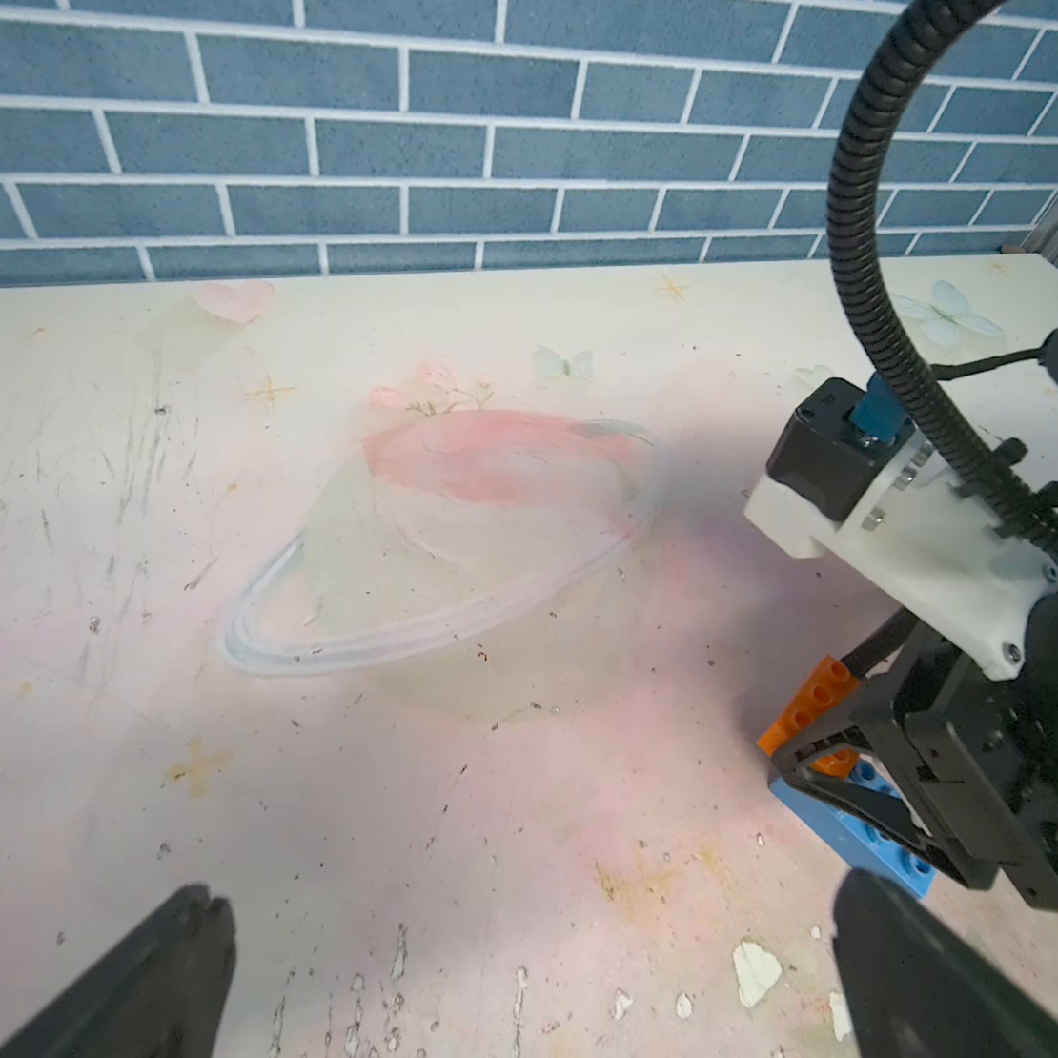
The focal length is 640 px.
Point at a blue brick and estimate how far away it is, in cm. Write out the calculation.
Pixel: (459, 83)
Opposite edges: (409, 80), (573, 91)
Span in pixels = √((573 − 409)² + (91 − 80)²) = 164 px
Physical span ≈ 11.2 cm
Depth = focal length × physical span / span in pixels = 640 × 11.2 / 164 = 43.7 cm
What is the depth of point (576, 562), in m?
0.341
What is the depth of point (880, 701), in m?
0.189
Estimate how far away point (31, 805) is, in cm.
24.0
